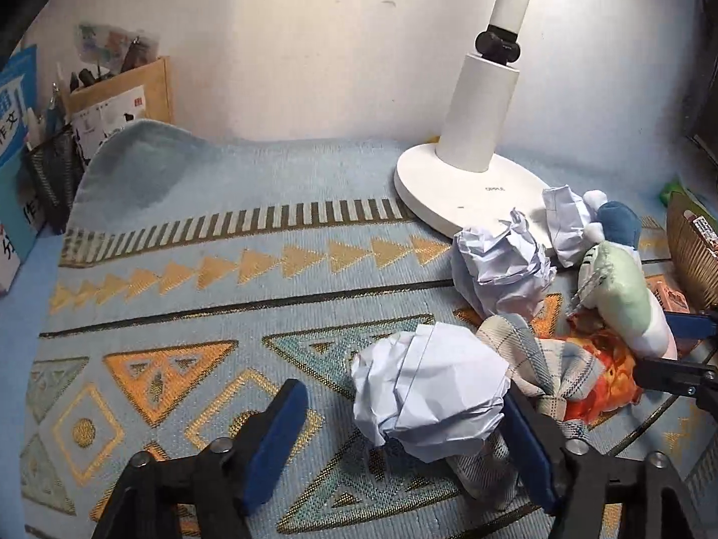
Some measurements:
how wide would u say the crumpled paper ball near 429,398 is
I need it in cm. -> 4.9 cm
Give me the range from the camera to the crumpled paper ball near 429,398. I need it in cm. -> 8.8 cm
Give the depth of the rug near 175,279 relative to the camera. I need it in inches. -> 5.8 in
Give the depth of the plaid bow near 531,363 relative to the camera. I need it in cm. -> 11.2 cm
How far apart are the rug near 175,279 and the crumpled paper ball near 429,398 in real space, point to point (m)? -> 0.158 m
